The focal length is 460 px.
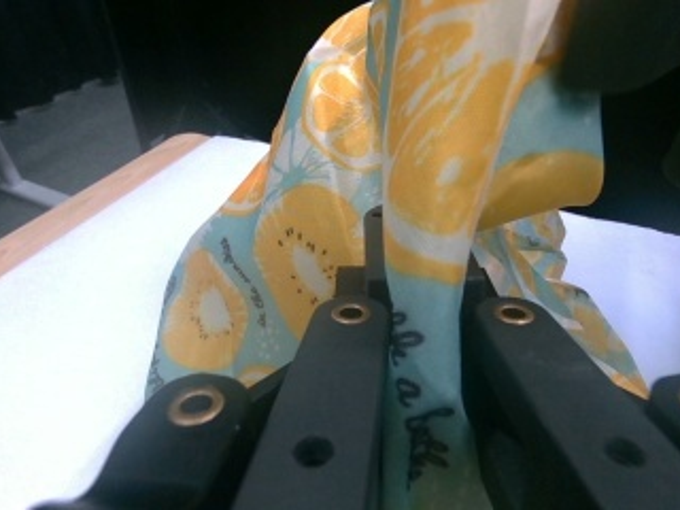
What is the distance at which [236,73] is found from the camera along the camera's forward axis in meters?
1.381

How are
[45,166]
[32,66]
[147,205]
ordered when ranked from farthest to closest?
1. [32,66]
2. [45,166]
3. [147,205]

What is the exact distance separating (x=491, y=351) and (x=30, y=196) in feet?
6.073

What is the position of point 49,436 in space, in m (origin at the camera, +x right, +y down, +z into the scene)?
(-0.163, 0.103, 0.272)

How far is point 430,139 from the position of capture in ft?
0.244

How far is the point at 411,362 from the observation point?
7.8 centimetres

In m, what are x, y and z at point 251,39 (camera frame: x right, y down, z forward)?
(-0.240, -0.594, 1.287)

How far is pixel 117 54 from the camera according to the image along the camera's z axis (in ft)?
4.232

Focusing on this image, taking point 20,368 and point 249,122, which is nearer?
point 20,368

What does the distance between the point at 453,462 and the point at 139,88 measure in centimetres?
151.4

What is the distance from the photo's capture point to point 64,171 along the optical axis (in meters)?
1.754

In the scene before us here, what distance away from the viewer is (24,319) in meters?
0.339

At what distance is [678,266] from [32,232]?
0.564 m

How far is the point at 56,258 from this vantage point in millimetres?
390

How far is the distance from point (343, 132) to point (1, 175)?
1.862 m

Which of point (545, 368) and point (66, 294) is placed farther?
point (66, 294)

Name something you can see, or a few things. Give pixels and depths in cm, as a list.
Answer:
- bag (455, 139): 7.3 cm

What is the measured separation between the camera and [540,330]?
0.072 metres
